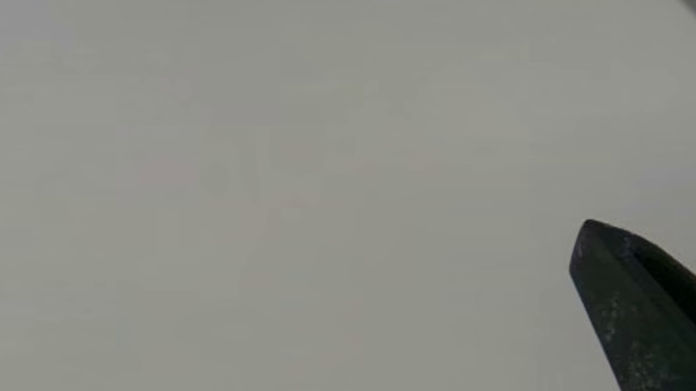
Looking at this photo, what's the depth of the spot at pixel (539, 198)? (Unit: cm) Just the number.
26.0
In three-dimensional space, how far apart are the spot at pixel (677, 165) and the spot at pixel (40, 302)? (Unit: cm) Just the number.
19.3
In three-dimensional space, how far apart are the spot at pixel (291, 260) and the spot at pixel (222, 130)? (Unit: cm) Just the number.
7.0
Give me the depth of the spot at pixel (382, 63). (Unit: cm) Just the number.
31.8
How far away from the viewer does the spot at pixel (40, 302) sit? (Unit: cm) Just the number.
23.4
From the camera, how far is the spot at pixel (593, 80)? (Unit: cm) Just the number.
30.4
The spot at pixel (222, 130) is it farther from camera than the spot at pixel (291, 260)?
Yes.
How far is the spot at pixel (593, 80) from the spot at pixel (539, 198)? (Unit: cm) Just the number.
6.4
